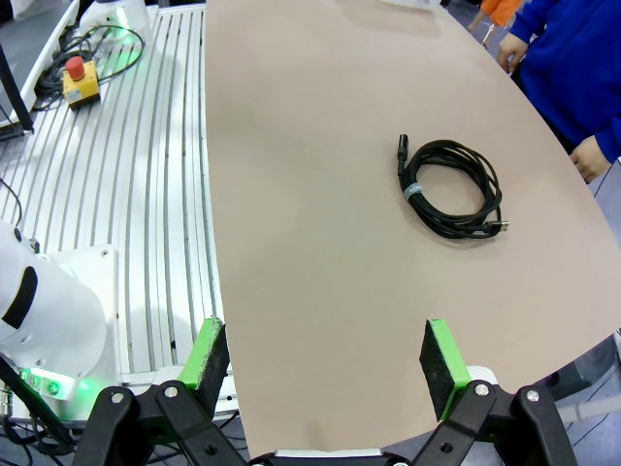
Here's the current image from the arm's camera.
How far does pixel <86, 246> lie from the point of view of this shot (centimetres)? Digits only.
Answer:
45.5
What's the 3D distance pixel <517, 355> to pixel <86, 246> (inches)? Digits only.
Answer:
23.0
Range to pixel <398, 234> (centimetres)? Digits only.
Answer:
36.1
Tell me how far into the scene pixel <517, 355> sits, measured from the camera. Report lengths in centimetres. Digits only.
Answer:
31.1
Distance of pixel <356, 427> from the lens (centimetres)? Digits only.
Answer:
26.3
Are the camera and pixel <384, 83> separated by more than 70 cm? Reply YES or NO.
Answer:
NO
